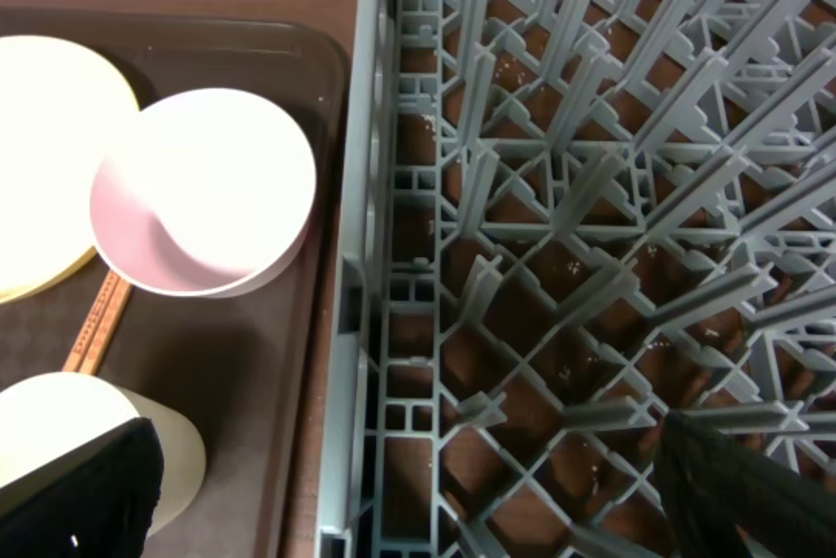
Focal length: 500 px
For the gripper to line itself up with the pink bowl @ (x=205, y=185), does it need to move left or right? Answer: left
Please indicate whether the dark brown serving tray @ (x=208, y=355) is to the left or right of the robot's gripper in the image. Answer: left
Please state how far the dark brown serving tray @ (x=208, y=355) has to travel left/right, up/down and forward/back, in directions relative to the camera, to get to the yellow plate @ (x=22, y=101). Answer: left: 144 millimetres, up: 159 millimetres, forward: 53 millimetres
Measured from the dark brown serving tray @ (x=208, y=355), is the pink bowl @ (x=205, y=185) up or down in the camera frame? Answer: up
